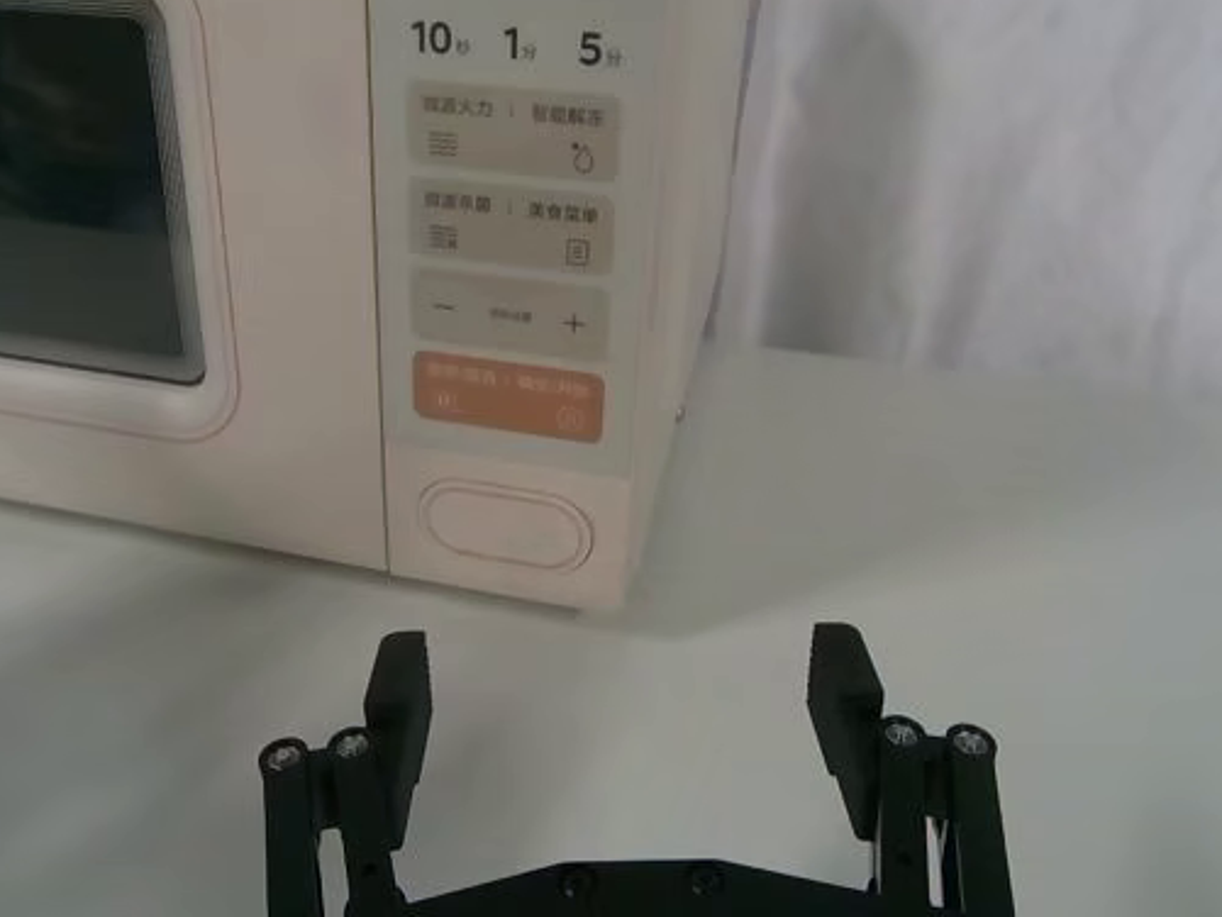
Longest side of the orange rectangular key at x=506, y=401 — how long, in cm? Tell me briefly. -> Somewhere around 5.9 centimeters.
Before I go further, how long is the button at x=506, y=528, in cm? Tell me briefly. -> Roughly 5.5 centimeters at its longest.
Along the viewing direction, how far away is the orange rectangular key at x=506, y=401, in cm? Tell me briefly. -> 28.8 centimeters, roughly.
